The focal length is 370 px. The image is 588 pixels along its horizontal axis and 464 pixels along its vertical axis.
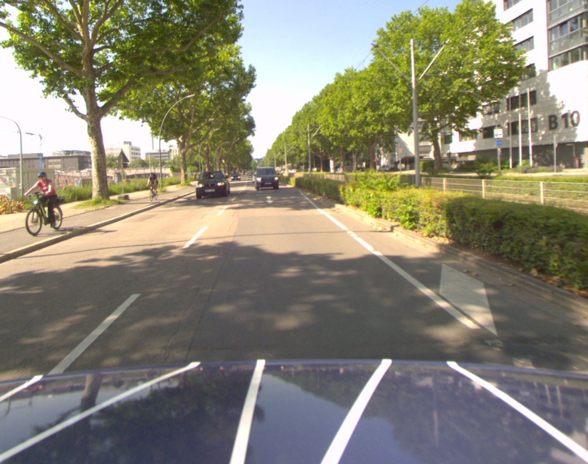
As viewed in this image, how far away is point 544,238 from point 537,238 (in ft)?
0.63

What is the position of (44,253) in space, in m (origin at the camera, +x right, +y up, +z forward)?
(-6.08, -0.52, 8.68)

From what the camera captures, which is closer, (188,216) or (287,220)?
(287,220)

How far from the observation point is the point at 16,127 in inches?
685

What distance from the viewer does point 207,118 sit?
44.1 meters

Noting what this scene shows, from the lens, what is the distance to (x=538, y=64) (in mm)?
44010

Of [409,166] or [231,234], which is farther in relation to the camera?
[409,166]

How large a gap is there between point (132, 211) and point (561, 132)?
1812 inches

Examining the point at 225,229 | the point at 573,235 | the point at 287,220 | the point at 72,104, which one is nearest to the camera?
the point at 573,235

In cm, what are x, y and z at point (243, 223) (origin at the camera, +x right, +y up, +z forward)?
(-166, 29, 1177)

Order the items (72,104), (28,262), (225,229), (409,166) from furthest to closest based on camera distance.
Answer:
(409,166) → (72,104) → (225,229) → (28,262)

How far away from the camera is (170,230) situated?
11.1 meters

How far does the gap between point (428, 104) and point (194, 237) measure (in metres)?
34.7

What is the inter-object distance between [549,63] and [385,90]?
19.4 metres

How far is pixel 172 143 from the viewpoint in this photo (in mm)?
42453

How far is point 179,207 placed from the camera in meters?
18.7

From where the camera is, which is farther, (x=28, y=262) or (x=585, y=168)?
(x=585, y=168)

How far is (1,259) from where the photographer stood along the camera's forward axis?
756 centimetres

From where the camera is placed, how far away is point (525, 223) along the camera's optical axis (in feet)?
18.1

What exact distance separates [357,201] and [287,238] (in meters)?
5.26

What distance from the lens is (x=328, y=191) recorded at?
18.5m

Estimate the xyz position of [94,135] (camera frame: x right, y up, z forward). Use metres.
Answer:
(-10.42, 4.94, 17.87)

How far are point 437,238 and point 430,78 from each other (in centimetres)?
3470
